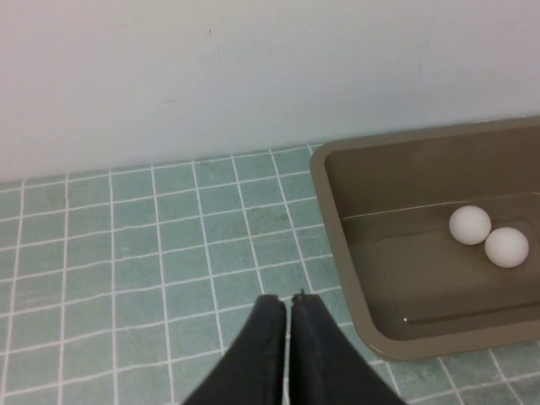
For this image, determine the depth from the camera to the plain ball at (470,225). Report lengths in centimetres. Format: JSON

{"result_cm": 53.6}

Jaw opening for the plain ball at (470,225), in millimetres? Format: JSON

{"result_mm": 40}

